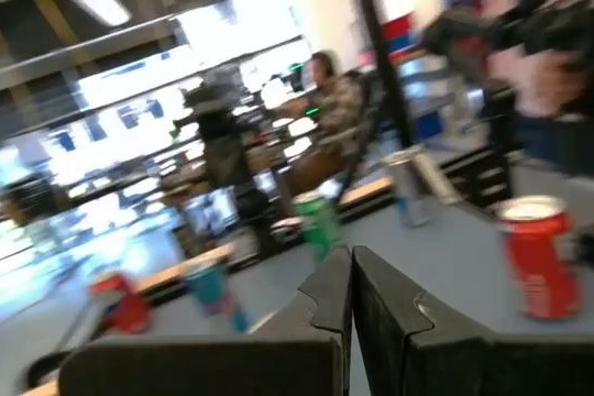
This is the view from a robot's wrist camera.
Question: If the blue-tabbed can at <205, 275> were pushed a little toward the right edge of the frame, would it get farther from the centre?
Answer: no

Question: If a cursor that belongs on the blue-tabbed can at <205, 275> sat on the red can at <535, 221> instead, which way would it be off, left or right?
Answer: right

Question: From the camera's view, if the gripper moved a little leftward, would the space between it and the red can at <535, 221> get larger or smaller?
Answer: larger

